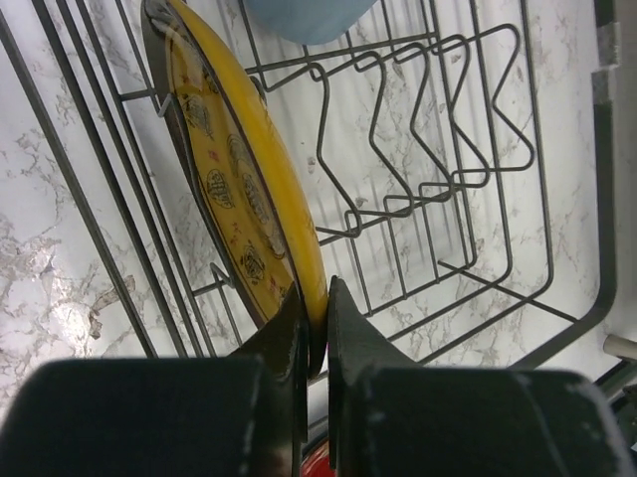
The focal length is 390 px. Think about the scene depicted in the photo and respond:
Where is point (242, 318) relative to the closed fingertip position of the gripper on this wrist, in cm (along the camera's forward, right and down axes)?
(10.6, -5.2, 3.3)

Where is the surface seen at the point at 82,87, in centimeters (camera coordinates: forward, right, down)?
(20.1, -12.6, -7.9)

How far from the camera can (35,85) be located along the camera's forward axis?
0.631 ft

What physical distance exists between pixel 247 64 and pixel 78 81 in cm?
9.1

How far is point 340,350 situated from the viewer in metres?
0.08

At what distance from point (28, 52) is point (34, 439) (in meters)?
0.23

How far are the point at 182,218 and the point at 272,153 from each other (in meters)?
0.15

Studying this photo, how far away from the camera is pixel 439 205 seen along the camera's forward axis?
0.31 meters

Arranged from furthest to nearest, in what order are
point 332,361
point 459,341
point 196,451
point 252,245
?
1. point 459,341
2. point 252,245
3. point 332,361
4. point 196,451

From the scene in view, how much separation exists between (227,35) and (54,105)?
101 millimetres

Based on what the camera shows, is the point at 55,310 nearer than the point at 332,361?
No

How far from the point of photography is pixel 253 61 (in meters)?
0.23

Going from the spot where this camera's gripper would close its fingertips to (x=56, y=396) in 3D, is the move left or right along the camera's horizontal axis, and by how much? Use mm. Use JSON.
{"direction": "left", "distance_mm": 21}

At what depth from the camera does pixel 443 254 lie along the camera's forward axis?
323mm

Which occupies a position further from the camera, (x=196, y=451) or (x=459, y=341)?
(x=459, y=341)

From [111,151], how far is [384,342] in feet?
0.63

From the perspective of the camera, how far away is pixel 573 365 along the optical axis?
0.43m

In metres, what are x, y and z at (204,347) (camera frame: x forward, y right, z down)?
(0.246, -0.076, 0.068)

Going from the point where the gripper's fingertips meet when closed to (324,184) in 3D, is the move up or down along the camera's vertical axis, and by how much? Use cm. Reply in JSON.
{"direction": "up", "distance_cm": 5.7}

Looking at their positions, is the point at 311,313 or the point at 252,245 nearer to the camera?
the point at 311,313

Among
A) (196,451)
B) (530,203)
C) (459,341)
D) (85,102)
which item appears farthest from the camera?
(530,203)

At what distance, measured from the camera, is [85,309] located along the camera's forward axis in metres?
0.21

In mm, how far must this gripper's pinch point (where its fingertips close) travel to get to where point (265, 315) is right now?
47

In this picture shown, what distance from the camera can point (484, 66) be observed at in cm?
31.2

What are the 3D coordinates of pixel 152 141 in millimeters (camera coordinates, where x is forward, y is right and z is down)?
(219, -97, -56)

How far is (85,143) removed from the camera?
8.05 inches

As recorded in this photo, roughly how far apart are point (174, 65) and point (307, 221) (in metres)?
0.10
